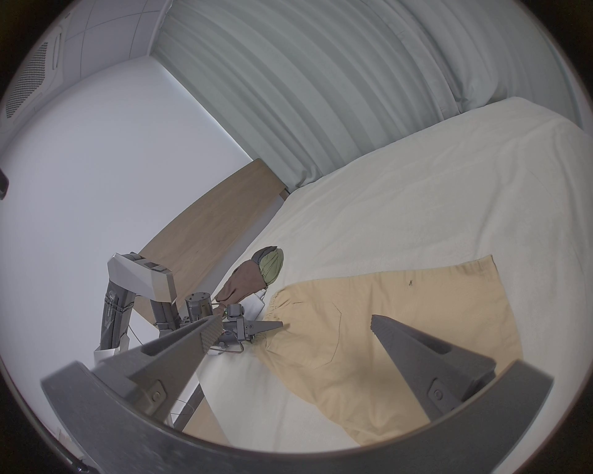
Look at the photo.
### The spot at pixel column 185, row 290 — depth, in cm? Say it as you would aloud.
eighty-one centimetres

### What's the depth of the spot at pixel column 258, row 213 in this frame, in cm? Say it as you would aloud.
one hundred twenty-seven centimetres

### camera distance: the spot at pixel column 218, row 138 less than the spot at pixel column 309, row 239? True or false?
false

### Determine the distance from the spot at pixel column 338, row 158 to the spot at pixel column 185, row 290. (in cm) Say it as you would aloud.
one hundred thirty-eight centimetres

